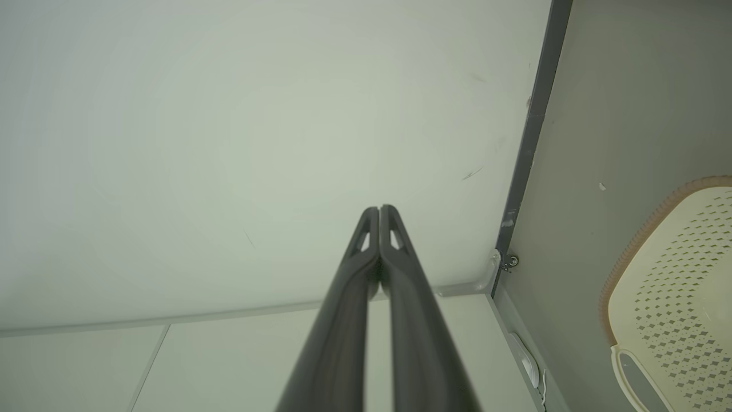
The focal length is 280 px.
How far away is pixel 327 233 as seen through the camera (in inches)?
33.08

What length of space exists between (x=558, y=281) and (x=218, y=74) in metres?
0.91

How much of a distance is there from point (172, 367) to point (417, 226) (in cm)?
85.2

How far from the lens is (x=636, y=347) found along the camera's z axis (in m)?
0.37

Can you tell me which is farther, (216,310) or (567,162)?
(216,310)

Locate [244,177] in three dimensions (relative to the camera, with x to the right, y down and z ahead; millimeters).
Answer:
(-299, -69, 699)

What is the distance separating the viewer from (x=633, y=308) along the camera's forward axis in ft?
1.25

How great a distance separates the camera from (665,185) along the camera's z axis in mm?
413

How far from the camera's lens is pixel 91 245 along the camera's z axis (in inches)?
30.42

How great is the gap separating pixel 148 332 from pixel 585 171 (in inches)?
52.07

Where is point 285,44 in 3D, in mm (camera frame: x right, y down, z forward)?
(-154, -309, 539)

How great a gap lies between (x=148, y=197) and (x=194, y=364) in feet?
1.70

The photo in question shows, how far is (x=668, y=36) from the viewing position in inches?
14.70

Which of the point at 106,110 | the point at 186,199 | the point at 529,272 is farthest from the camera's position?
the point at 529,272

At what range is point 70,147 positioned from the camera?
60.4 centimetres

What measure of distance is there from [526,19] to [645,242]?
0.47m

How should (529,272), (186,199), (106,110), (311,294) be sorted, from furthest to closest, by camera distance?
(311,294), (529,272), (186,199), (106,110)

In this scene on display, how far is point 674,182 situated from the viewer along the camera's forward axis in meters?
0.40

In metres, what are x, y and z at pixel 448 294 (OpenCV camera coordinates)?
(0.293, 0.318, 1.003)

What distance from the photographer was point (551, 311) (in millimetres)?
746

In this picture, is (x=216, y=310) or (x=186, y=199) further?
(x=216, y=310)

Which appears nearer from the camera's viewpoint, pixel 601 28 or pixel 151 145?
pixel 601 28

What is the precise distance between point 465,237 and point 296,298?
61.4cm
